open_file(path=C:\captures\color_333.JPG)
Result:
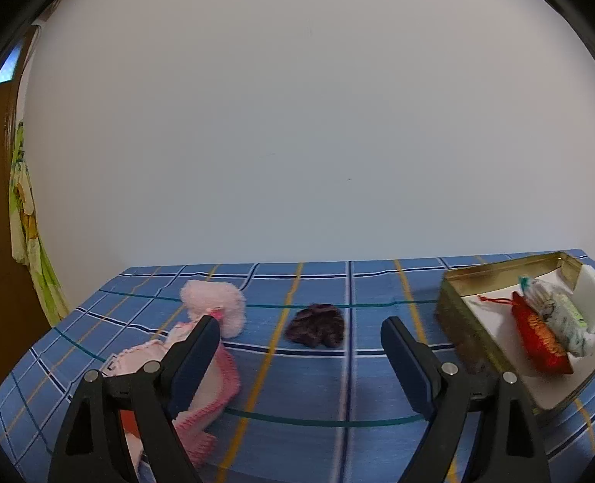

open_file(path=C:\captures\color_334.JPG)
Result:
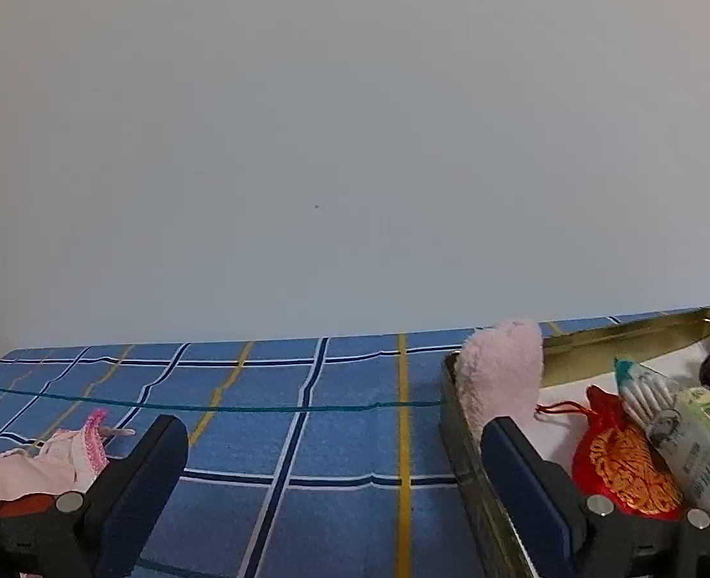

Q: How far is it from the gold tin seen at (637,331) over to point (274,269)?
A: 34.1 centimetres.
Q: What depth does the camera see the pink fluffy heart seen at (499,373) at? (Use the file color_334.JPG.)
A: 20.3 centimetres.
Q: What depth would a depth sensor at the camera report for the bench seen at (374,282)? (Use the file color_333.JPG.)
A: 31.3 centimetres.
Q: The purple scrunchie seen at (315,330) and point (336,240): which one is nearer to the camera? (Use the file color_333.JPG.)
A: The purple scrunchie seen at (315,330).
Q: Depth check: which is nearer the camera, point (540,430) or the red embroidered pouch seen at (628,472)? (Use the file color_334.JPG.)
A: The red embroidered pouch seen at (628,472).
